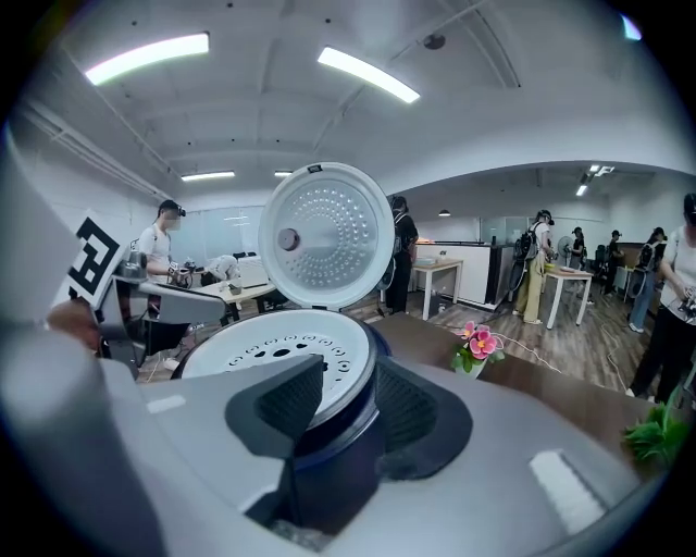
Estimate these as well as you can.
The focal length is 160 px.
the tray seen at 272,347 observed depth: 24 cm
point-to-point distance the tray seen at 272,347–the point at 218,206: 579 cm
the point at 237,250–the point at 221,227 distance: 87 cm
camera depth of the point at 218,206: 391 cm
